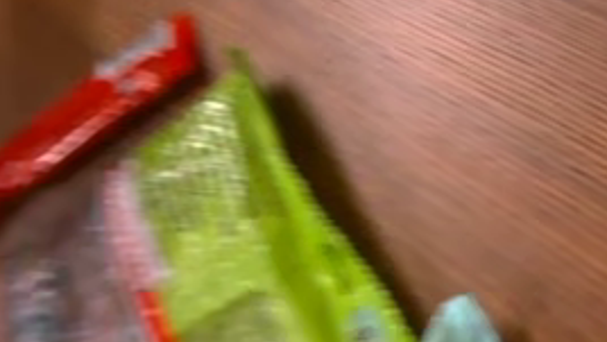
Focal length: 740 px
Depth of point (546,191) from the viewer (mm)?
Point (546,191) sits about 207 mm away.
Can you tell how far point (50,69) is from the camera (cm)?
Depth: 34.2 cm.
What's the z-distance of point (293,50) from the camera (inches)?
It's roughly 10.5 in from the lens.
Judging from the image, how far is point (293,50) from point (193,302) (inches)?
Around 3.7 in, point to point.
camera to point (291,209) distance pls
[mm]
Looks like 241 mm.
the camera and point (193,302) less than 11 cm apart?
Nope.
